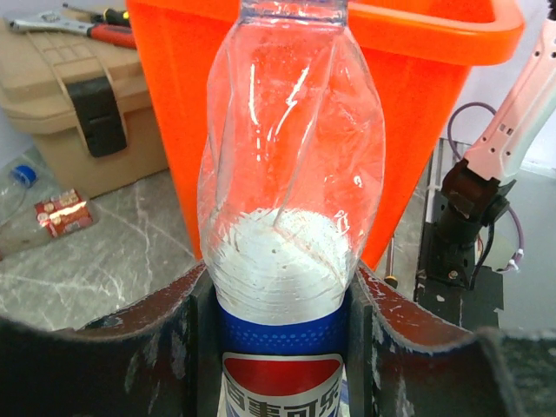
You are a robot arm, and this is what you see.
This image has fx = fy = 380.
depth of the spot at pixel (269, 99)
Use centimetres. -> Maybe 9.7 cm.
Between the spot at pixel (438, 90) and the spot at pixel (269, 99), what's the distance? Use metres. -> ~0.188 m
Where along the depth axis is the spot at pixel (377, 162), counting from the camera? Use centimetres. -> Around 10.6 cm.
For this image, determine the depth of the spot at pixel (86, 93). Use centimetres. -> I'd say 48.4 cm.
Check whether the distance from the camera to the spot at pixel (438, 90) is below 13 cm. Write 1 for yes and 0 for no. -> 0
